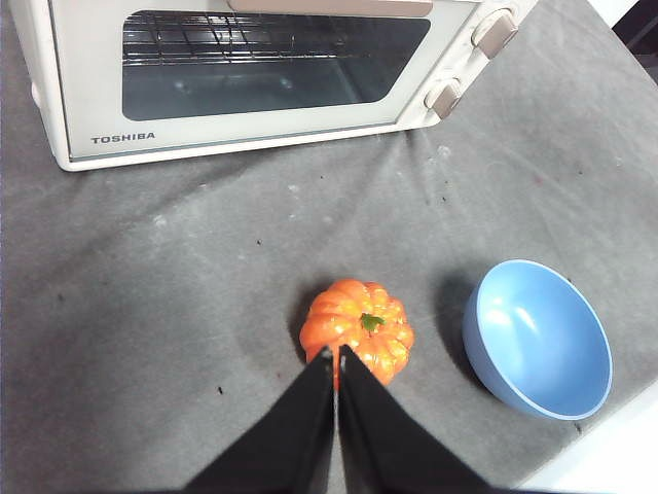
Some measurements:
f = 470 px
Should you shift left or right to be lined up with the pumpkin near 357,326?
Answer: right
End effector frame, image vertical: up or down toward the steamer near 247,73?
Answer: up
What's the lateral misalignment of the steamer near 247,73 relative to the jaws? Use centimetres.
Answer: left 8.6
What is the projected distance from the fingertips to the steamer near 247,73 along the approach direction? Use centimetres.
Answer: 36.9
Based on this wrist cam shot, is the bowl near 536,337 left of where the TCP is now? (Y/N)
Answer: N
if the hand moves 10 cm straight ahead, does it still fall short of the pumpkin near 357,326
(Y/N)
Answer: Y
How far in front of the tool tip does the bowl near 536,337 sit along the approach axis, ignoring sideways offset? Use centimetres.
Answer: 28.3
